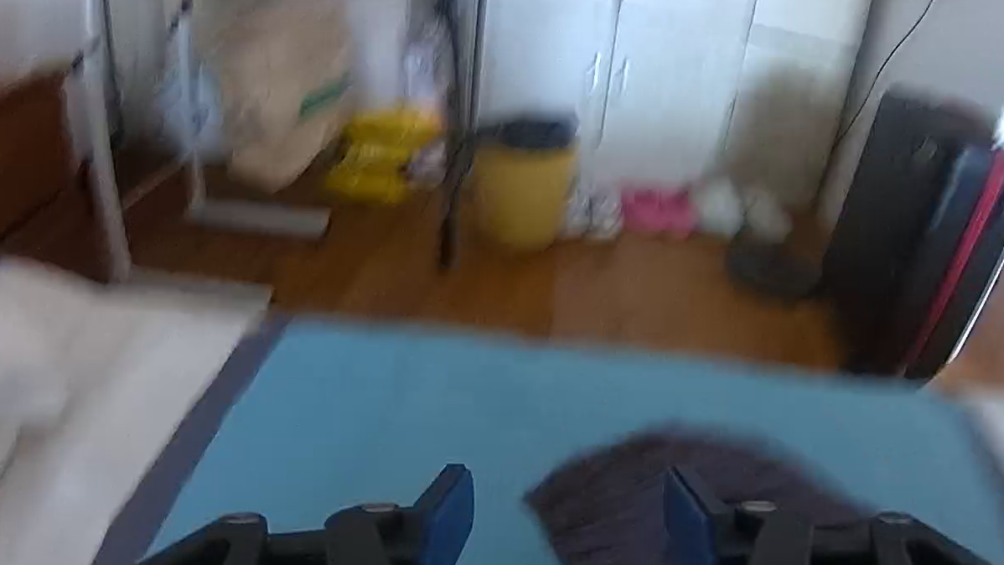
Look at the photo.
camera to the blue bedspread at (351, 413) distance pls
[a] 31.6 cm
[b] 10.3 cm
[c] 18.1 cm
[d] 5.9 cm
Answer: [a] 31.6 cm
Give your best guess for how wide the yellow bin at (523, 171) is.
[a] 33.7 cm
[b] 20.4 cm
[c] 55.7 cm
[d] 12.3 cm
Answer: [b] 20.4 cm
need distance the blue bedspread at (351, 413) to the yellow bin at (523, 171)
[a] 29.6 cm
[b] 96.9 cm
[c] 16.4 cm
[d] 53.6 cm
Answer: [b] 96.9 cm
What depth would a depth sensor at the camera report for the yellow bin at (523, 171)?
[a] 27.0 cm
[b] 120.6 cm
[c] 57.1 cm
[d] 254.8 cm
Answer: [b] 120.6 cm
